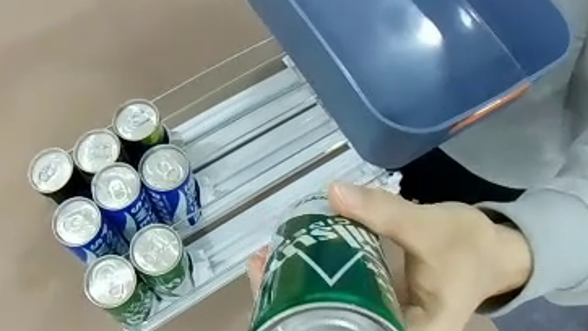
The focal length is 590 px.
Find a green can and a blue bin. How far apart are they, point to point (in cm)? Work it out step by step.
Green can: pixel (116, 291), depth: about 53.8 cm
Blue bin: pixel (411, 21), depth: about 50.8 cm
Offset across the image: about 37.4 cm
Depth offset = 53.8 - 50.8 = 3.0 cm
Straight-line distance = sqrt(offset across the image^2 + depth offset^2) = sqrt(37.4^2 + 3.0^2) = 37.5 cm
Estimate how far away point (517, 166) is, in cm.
68.2
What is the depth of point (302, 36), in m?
0.431
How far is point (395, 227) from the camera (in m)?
0.291
